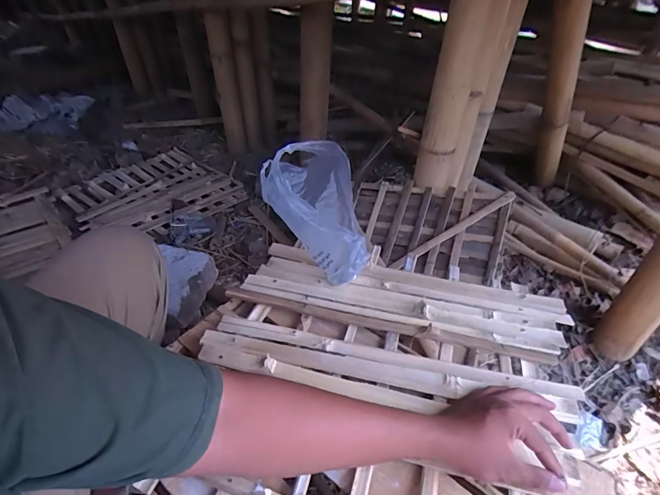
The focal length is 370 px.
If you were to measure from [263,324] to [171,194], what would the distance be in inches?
35.51

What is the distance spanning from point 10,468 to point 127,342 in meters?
0.098

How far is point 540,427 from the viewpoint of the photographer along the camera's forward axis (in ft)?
1.488

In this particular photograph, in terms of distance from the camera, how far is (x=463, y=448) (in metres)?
0.391

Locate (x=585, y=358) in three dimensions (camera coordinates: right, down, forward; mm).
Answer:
(659, 286, 944)

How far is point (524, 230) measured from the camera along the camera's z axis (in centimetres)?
124.2

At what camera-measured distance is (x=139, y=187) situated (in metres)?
1.304

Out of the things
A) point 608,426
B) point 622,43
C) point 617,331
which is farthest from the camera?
point 622,43

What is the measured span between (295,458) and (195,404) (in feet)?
0.386

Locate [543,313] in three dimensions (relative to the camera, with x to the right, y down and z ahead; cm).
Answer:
(34.7, 10.8, 59.7)

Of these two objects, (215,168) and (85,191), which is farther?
(215,168)

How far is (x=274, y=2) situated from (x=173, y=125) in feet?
2.870

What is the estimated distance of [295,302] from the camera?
589 mm

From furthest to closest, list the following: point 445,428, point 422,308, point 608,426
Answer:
point 608,426 → point 422,308 → point 445,428

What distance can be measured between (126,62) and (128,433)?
2.143m

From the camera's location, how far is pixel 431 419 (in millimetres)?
410

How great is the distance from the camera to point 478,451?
0.389m

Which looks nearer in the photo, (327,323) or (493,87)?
(327,323)

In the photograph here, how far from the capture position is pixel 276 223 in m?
1.296

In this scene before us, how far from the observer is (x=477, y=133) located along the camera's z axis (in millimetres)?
1008

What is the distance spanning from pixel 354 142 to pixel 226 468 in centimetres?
140.3

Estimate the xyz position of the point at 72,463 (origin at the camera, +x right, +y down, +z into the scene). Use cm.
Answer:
(-17.7, 14.8, 25.2)
